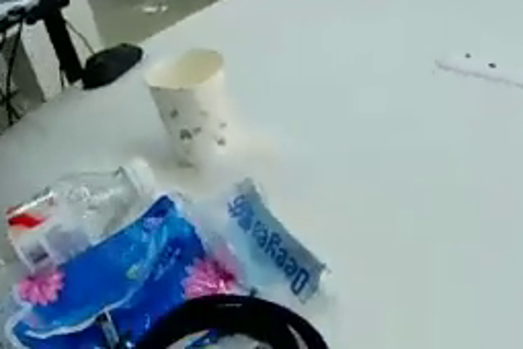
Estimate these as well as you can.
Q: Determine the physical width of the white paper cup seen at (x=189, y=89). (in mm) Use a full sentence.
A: The real-world width of the white paper cup seen at (x=189, y=89) is close to 55 mm.
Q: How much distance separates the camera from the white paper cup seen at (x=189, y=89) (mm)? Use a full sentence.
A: The white paper cup seen at (x=189, y=89) appears at a camera distance of 305 mm.
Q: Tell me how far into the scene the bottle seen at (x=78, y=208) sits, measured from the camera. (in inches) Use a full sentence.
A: The depth of the bottle seen at (x=78, y=208) is 10.6 in.
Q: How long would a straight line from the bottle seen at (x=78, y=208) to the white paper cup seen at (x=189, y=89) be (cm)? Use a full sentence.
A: The straight-line distance between the bottle seen at (x=78, y=208) and the white paper cup seen at (x=189, y=89) is 11.5 cm.
